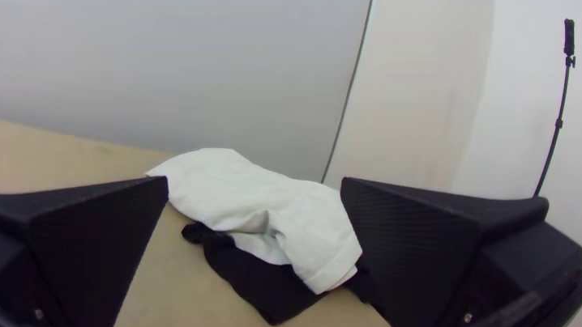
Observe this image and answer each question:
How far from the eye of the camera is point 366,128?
0.821 meters

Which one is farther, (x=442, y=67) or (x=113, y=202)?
(x=442, y=67)

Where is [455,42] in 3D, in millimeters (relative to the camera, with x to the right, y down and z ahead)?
(537, -350, 713)

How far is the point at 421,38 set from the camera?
716 mm

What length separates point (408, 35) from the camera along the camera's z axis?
71.6cm

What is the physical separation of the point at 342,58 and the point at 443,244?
0.743 meters

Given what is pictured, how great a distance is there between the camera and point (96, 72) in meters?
0.446

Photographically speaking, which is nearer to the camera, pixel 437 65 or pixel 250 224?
pixel 250 224

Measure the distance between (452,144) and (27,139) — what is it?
1.116m

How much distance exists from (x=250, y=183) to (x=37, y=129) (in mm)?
438

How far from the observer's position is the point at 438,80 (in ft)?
2.490

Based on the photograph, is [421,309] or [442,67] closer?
[421,309]

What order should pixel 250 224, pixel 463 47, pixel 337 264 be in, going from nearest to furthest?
pixel 337 264
pixel 250 224
pixel 463 47

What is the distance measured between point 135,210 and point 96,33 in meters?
0.548

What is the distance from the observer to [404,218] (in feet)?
0.245

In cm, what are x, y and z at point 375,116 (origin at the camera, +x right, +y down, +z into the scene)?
(25.8, -13.3, 80.8)

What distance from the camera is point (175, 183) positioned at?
1.167 feet

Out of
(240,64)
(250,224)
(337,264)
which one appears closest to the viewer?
(337,264)

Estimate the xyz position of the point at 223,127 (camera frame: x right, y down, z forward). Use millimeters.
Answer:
(-159, -84, 640)

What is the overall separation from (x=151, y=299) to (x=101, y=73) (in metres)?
0.471

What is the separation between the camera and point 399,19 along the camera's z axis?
70.1 centimetres

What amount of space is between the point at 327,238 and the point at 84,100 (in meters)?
0.534

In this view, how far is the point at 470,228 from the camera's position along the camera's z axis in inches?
2.00
